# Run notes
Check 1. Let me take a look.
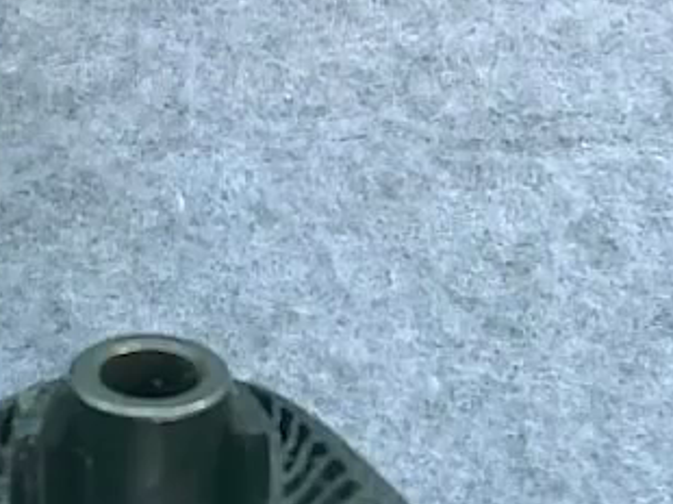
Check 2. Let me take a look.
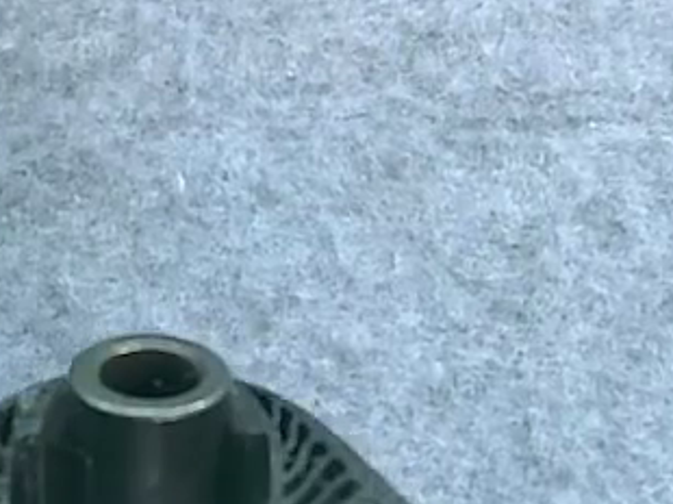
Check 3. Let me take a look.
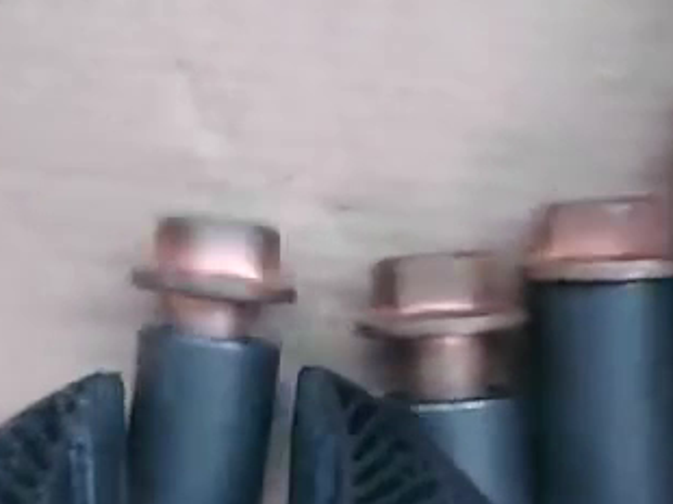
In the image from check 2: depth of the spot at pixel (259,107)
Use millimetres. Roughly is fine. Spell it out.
two hundred six millimetres
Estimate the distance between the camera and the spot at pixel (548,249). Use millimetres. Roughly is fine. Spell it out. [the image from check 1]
two hundred four millimetres
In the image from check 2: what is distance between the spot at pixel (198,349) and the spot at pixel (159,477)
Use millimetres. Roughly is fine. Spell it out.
seventeen millimetres
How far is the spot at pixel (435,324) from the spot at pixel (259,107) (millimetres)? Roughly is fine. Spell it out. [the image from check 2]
fifty-nine millimetres
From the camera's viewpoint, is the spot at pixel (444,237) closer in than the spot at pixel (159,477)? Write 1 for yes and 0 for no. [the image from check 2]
0
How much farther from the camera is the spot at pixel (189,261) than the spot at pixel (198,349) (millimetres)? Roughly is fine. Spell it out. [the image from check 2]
seventy-eight millimetres
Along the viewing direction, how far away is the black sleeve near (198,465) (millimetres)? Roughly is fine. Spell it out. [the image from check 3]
one hundred twenty-two millimetres
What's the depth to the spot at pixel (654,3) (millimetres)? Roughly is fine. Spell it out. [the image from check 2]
two hundred nineteen millimetres
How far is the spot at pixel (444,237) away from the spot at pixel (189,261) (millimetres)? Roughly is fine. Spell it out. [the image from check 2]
fifty-two millimetres
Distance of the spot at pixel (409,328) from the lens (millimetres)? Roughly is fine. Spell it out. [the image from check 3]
one hundred twenty-one millimetres
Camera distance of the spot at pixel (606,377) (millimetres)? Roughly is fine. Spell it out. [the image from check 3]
one hundred twenty-eight millimetres
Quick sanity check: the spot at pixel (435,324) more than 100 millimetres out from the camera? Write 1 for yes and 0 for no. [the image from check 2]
1
